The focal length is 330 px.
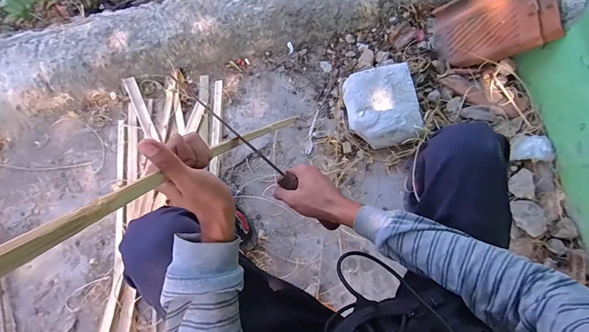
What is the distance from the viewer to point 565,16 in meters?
0.86

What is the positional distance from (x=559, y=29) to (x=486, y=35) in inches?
7.39

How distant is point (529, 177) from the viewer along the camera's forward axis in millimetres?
968

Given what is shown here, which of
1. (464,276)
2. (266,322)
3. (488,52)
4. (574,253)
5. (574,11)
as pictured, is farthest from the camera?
(488,52)

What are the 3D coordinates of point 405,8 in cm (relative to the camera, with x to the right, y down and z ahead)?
(37.9, -53.5, 113.4)

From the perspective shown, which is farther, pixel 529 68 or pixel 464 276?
pixel 529 68

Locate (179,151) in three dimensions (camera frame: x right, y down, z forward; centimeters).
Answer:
(-12.0, -1.5, 34.7)

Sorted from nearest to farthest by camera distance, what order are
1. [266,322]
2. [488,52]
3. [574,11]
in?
1. [266,322]
2. [574,11]
3. [488,52]

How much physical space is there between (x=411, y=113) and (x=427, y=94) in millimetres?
151

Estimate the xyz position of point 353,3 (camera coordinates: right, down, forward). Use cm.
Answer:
(19.8, -54.7, 112.1)

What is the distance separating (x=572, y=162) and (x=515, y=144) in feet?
0.47

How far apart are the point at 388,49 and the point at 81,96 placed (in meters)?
1.02

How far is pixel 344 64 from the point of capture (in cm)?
112.0

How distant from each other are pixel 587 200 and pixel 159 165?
3.547 feet

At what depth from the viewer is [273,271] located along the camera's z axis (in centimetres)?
89.9

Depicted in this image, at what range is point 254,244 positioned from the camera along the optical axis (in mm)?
947

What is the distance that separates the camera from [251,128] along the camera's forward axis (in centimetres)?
107.0

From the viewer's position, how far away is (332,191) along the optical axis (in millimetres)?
524

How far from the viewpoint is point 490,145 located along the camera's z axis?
46.2 cm

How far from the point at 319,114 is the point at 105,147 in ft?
2.27

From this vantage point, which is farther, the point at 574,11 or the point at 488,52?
the point at 488,52

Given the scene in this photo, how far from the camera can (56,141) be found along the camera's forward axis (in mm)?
1071
